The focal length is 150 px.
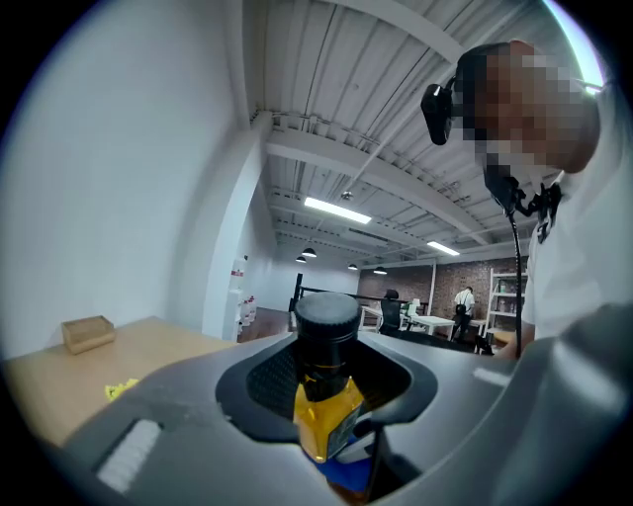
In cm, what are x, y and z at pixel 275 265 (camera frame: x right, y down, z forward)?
(-140.3, 30.6, 465.9)

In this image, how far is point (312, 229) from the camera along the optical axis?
481.5cm

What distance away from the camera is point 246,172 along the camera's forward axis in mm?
1306

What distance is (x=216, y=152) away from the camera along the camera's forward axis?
1005 millimetres

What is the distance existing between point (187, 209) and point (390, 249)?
5172 millimetres

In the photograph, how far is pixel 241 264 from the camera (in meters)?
1.921

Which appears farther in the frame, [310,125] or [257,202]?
[257,202]

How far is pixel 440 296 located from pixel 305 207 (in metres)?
4.915

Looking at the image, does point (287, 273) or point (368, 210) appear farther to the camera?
point (287, 273)

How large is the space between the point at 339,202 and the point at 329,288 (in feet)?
9.360

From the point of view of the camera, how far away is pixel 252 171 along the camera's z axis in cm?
145.0

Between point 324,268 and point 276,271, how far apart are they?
1.592 meters

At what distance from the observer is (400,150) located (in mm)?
1580

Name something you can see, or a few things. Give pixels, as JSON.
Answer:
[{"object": "black cap", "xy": [325, 310]}, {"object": "bottle", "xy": [323, 415]}]

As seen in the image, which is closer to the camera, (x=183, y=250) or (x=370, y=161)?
(x=183, y=250)

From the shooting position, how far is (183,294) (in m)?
0.950

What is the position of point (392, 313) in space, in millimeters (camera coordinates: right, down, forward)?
(1345, 1074, 2501)

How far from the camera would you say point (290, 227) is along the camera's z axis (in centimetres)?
468.6
